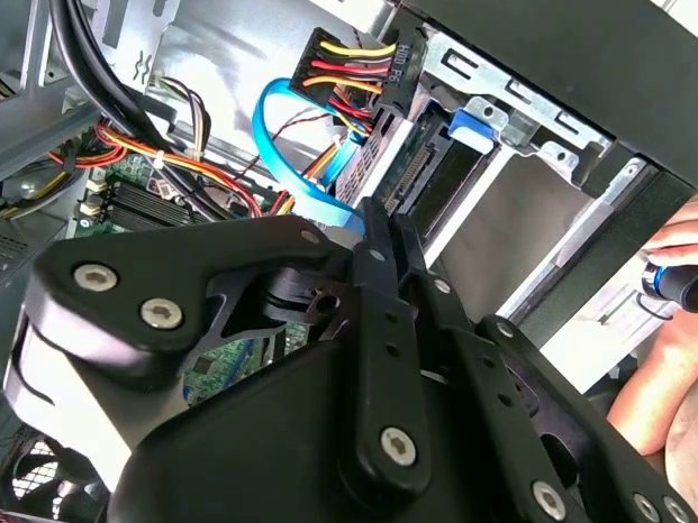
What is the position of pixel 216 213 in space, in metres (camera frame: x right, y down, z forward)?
(-0.081, -0.029, 0.270)

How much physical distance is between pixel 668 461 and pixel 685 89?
0.68 metres

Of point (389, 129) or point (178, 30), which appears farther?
point (178, 30)

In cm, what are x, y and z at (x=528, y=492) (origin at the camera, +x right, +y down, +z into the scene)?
(2.7, 3.5, 6.6)

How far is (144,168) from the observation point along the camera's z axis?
0.31 meters

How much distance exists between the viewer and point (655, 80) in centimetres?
14.2

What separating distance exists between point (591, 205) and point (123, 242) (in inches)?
6.54

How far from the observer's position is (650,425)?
0.61m

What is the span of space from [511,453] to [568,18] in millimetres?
127

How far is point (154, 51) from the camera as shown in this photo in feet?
0.77

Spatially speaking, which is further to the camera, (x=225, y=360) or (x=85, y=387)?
(x=225, y=360)

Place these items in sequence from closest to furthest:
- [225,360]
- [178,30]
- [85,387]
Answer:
[85,387] → [178,30] → [225,360]

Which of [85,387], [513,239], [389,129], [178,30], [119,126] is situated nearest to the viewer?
[85,387]

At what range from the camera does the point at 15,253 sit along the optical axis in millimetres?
298

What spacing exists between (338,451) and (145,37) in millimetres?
245

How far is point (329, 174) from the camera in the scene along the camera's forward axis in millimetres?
260

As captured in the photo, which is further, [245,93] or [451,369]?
[245,93]

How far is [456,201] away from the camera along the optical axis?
188 mm

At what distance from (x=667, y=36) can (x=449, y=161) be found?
7.7 centimetres

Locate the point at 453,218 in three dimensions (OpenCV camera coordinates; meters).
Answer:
(0.045, -0.019, 0.190)

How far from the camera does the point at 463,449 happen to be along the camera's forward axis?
0.258 feet

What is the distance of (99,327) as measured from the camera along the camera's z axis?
0.06 meters

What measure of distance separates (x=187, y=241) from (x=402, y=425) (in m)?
0.05
